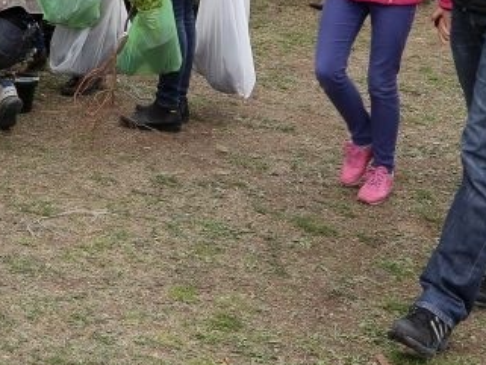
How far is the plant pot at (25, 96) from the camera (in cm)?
571.5
